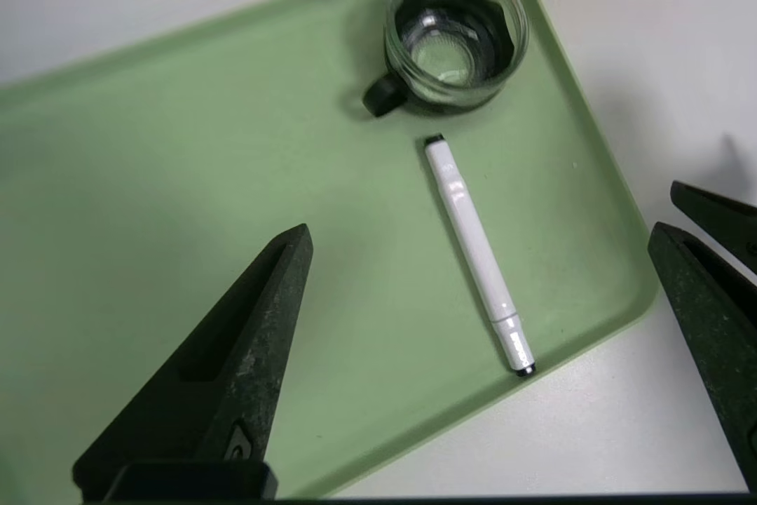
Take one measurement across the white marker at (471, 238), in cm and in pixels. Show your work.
Physical size ≈ 15.5 cm
Opposite edges: (432, 138), (526, 375)
Size in pixels = √((526 − 432)² + (375 − 138)²) = 255 px
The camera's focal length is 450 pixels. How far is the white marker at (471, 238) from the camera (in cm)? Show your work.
Depth = focal length × physical size ÷ size in pixels = 450 × 15.5 ÷ 255 = 27.4 cm
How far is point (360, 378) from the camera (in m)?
0.268
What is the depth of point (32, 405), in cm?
23.8
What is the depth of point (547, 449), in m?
0.286
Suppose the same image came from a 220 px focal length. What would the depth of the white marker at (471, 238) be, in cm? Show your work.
Depth = focal length × physical size ÷ size in pixels = 220 × 15.5 ÷ 255 = 13.4 cm
